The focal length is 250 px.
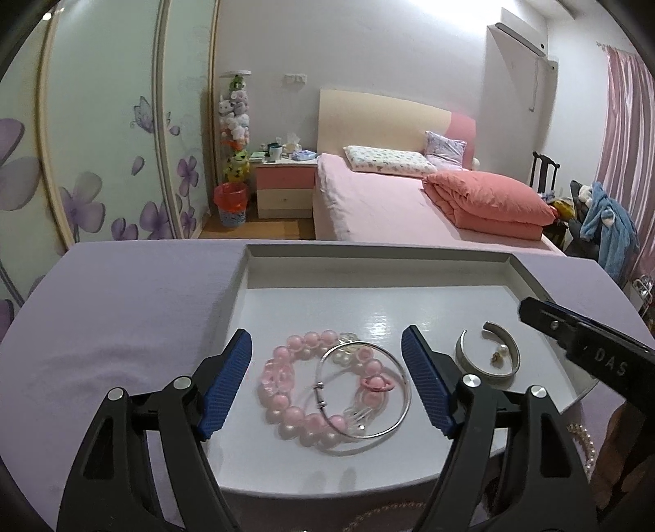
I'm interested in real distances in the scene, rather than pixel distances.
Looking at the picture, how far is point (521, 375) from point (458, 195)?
1.14m

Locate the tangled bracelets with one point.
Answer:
[324,393]

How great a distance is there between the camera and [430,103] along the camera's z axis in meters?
1.76

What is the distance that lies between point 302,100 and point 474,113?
5.325ft

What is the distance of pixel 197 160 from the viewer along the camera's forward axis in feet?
5.07

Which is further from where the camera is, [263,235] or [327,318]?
[263,235]

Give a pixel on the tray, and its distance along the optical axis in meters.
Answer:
(254, 270), 0.243 meters

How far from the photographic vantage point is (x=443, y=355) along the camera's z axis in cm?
8.5

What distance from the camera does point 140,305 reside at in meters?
0.20

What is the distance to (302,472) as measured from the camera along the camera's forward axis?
0.366 feet

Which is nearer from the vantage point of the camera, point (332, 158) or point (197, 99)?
point (197, 99)

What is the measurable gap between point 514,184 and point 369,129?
1.22 meters

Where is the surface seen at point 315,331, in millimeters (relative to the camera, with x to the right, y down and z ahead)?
(-10, 54, 204)

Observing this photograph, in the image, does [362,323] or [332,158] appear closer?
[362,323]

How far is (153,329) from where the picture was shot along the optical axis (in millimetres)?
183

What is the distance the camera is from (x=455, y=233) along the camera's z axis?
3.486 ft

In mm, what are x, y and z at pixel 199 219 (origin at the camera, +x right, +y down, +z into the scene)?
(-959, -351, 1715)

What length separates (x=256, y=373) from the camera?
166 millimetres

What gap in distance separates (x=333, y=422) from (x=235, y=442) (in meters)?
0.06
